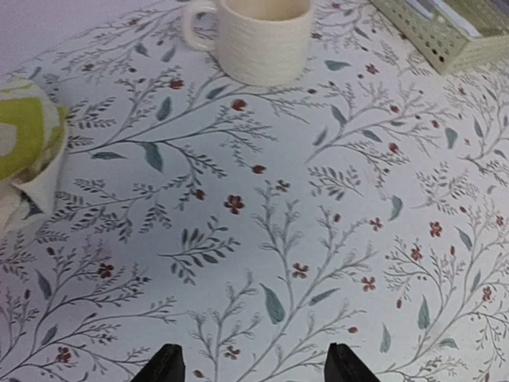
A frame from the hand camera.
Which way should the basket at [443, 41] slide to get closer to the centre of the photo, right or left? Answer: Left
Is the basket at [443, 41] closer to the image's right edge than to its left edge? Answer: Yes
